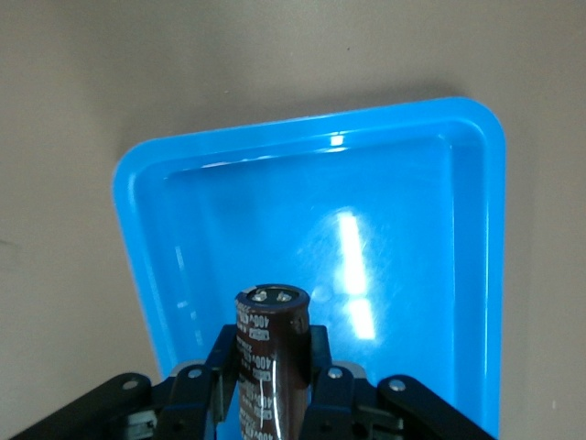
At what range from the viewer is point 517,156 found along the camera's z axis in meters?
0.266

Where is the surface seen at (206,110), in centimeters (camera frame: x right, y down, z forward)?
(-6.4, -8.1, 25.2)

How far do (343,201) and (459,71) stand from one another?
0.122 metres

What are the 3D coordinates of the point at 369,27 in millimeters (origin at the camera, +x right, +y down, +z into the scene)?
(50, -134, 241)

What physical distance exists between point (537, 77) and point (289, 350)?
0.858 ft

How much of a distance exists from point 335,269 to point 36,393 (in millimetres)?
284

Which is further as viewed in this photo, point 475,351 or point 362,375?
point 475,351

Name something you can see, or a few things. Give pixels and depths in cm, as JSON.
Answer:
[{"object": "electrolytic capacitor", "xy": [271, 362], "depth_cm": 12.9}]

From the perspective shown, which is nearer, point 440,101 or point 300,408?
point 300,408

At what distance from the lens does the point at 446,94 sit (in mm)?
253

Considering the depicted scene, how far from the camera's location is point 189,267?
28.0 cm

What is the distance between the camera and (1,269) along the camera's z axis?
279 mm

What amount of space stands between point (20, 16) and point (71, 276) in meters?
0.186

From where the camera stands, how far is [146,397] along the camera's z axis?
0.356ft

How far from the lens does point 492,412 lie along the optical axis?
29.1cm

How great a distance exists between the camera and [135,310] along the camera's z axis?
0.291 metres

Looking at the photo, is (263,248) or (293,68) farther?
(263,248)

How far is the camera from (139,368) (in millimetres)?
306
